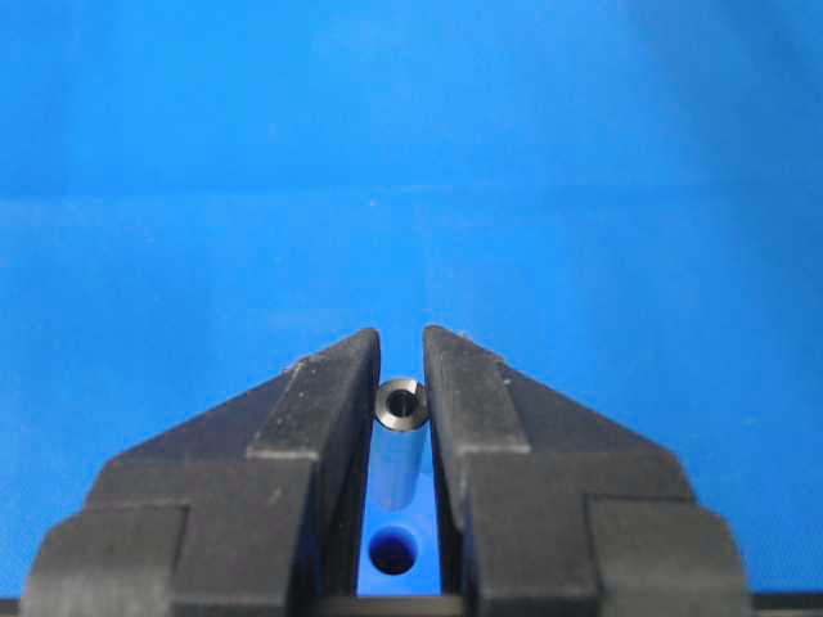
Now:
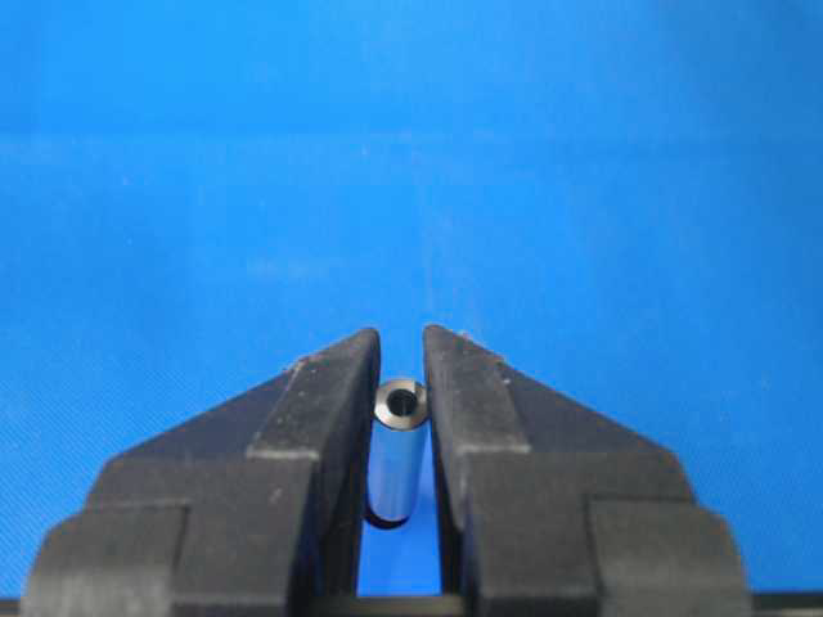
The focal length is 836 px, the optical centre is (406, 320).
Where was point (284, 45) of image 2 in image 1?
[295, 98]
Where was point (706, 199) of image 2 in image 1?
[692, 245]
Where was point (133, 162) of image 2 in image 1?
[154, 216]
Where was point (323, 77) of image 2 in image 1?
[331, 130]
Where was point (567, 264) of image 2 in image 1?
[559, 310]
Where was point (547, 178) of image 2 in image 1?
[541, 226]
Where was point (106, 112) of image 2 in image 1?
[129, 167]
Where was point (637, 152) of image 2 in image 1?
[627, 199]
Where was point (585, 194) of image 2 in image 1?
[577, 242]
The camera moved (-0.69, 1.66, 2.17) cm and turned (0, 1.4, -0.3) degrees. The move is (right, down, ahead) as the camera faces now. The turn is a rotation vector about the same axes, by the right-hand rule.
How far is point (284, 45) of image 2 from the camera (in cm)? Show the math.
Same point in image 1: (295, 98)
Lens distortion: small
Corrected for the turn = (295, 98) rotated by (0, -1.4, 0.3) degrees = (275, 97)
Disparity in y = 97 - 45 = 52 px
Pixels from centre = 97 - 320 = -223 px
Depth = (focal length * move down - pixels from centre * move ahead) / disparity = (836 * 1.66 - (-223) * 2.17) / 52 = (1387.76 - (-483.91)) / 52 = 1871.67 / 52 = 36.0 cm
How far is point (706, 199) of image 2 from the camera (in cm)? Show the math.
Same point in image 1: (692, 245)
Lens distortion: small
Corrected for the turn = (692, 245) rotated by (0, -1.4, 0.3) degrees = (670, 247)
Disparity in y = 247 - 199 = 48 px
Pixels from centre = 247 - 320 = -73 px
Depth = (focal length * move down - pixels from centre * move ahead) / disparity = (836 * 1.66 - (-73) * 2.17) / 48 = (1387.76 - (-158.41)) / 48 = 1546.17 / 48 = 32.2 cm
